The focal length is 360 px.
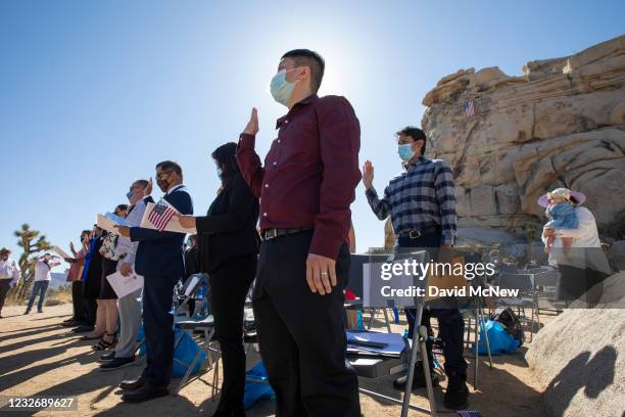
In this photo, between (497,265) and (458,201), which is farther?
(458,201)

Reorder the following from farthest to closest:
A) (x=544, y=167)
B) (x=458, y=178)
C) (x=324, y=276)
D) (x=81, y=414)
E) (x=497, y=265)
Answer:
(x=458, y=178) → (x=544, y=167) → (x=497, y=265) → (x=81, y=414) → (x=324, y=276)

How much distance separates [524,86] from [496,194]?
9130 millimetres

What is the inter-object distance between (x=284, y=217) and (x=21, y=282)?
2639 centimetres

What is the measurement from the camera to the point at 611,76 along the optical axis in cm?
2631

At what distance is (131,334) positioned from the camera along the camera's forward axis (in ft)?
14.1

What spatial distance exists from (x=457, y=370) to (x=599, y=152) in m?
27.0

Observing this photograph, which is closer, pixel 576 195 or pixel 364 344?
pixel 364 344

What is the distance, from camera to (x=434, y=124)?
3253 cm

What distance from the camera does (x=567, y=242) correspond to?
14.2 ft

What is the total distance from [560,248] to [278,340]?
4.24 m

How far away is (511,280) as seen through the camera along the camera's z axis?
5660 mm

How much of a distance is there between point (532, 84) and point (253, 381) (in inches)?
1303

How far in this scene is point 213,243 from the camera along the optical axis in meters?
2.60

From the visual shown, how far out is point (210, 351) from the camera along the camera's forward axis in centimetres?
376

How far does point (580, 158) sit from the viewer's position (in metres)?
23.6

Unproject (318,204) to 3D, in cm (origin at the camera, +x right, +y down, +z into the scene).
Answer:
(2, -2, 159)

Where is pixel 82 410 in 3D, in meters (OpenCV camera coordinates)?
(-1.82, 1.59, 2.85)

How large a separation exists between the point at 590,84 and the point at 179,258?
33.7m

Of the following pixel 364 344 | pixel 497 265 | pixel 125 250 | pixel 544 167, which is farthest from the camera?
pixel 544 167

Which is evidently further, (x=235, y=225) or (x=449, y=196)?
(x=449, y=196)

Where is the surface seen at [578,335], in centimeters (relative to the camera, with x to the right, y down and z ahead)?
(213, 102, 289)

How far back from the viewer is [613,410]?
1826mm
